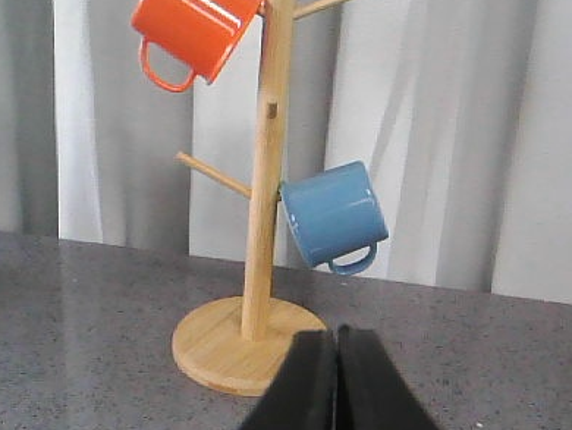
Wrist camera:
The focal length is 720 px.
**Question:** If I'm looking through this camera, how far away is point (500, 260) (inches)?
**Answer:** I'd say 28.0 inches.

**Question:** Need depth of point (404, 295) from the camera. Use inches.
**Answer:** About 27.7 inches.

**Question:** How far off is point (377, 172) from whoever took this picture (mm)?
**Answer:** I'd estimate 685 millimetres.

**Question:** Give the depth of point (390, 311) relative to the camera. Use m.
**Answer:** Depth: 0.673 metres.

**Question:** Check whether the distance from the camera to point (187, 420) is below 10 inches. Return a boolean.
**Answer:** false

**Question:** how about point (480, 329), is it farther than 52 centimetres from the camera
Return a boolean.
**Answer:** true

